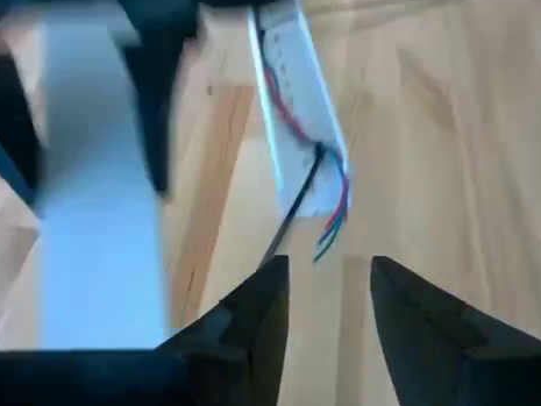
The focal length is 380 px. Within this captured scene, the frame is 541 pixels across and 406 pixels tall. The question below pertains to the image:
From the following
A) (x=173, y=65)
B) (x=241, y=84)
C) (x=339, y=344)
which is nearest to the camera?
(x=173, y=65)

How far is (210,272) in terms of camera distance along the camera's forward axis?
10.84 inches

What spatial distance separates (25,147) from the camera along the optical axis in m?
0.176

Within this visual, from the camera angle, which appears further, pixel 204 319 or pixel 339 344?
pixel 339 344

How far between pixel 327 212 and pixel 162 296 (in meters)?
0.154

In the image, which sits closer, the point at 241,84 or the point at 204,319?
the point at 204,319

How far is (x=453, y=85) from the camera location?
34.2cm

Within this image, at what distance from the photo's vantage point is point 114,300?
170 millimetres

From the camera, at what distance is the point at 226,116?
1.151ft

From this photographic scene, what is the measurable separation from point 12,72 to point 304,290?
201 millimetres

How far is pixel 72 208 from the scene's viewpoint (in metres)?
0.179

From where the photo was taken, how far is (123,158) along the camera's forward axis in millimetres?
188

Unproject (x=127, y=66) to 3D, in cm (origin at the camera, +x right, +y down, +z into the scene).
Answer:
(-6.0, -5.8, 16.4)

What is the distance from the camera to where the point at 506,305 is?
0.780 ft

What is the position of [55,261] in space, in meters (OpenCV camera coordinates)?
(-0.095, 0.026, 0.172)

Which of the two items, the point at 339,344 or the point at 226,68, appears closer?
the point at 339,344

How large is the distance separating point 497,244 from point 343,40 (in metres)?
0.257

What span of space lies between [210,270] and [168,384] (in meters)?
0.245

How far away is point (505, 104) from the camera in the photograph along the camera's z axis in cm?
32.4

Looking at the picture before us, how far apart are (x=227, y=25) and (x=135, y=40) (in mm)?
305

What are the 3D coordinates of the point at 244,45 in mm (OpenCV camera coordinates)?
(-27, -167, 405)

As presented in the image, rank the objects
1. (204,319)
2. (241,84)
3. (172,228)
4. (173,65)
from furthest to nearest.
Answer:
(241,84), (172,228), (173,65), (204,319)

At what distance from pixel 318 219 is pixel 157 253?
143 millimetres
